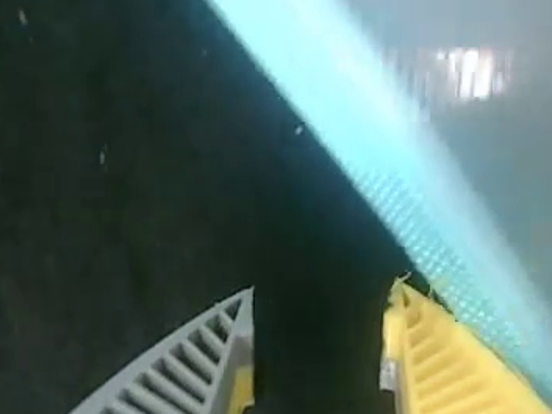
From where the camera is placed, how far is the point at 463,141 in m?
0.118

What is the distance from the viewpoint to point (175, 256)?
0.132 m

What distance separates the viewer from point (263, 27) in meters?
0.120

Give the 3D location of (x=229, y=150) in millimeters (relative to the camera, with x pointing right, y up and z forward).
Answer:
(-8, 10, 129)

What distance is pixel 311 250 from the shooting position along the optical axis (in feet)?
0.423

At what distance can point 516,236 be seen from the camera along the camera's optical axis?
119mm

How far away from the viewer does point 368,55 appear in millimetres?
119

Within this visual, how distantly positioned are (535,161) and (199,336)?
63 mm

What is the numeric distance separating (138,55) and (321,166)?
0.038 m

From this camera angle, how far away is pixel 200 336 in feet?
0.379

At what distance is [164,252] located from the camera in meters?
0.132

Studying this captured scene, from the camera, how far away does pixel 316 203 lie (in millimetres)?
128

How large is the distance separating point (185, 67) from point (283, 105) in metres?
0.019

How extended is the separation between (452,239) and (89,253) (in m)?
0.066

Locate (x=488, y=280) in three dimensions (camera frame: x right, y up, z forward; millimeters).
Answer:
(36, -12, 117)

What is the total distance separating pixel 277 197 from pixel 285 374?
0.108 feet

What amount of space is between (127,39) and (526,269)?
81 millimetres

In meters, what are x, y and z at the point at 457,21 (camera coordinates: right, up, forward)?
(0.030, 0.031, 0.116)
